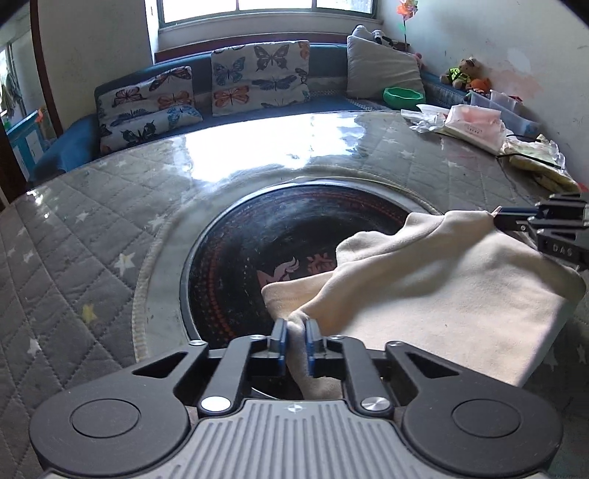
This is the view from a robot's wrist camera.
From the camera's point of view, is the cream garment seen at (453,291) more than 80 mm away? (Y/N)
Y
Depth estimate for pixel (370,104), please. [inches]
57.5 in or so.
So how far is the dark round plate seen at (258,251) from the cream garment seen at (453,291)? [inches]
That's roughly 6.4 in.
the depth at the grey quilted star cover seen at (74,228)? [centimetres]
25.7 cm.
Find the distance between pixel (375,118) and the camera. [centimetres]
It's roughly 45.5 cm from the lens.
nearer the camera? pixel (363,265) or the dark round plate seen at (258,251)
Pixel (363,265), I think.
